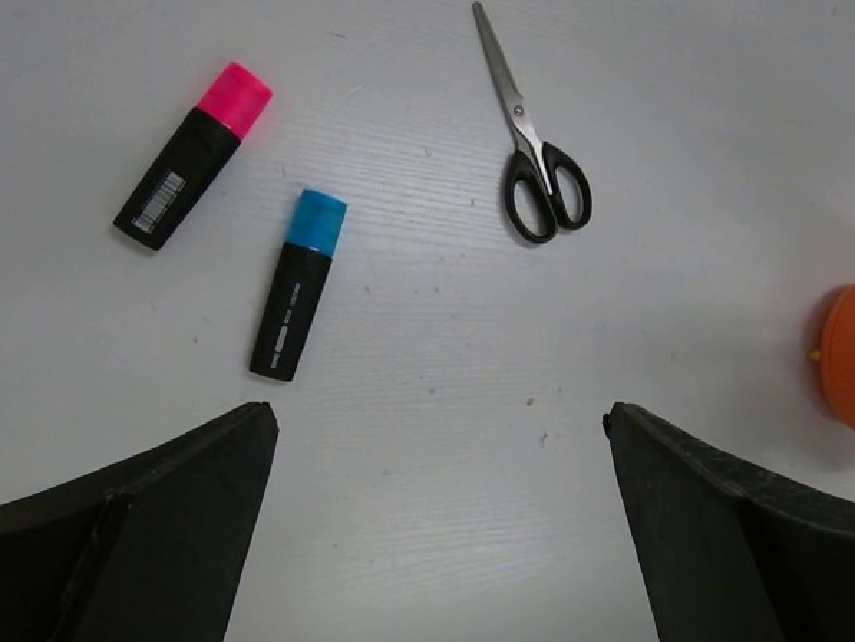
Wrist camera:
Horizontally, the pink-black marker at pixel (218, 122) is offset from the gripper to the left.
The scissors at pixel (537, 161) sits 15 inches from the camera.
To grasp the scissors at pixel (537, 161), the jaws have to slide right.
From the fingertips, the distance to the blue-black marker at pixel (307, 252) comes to 7 inches.
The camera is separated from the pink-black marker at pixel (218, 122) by 11 inches.
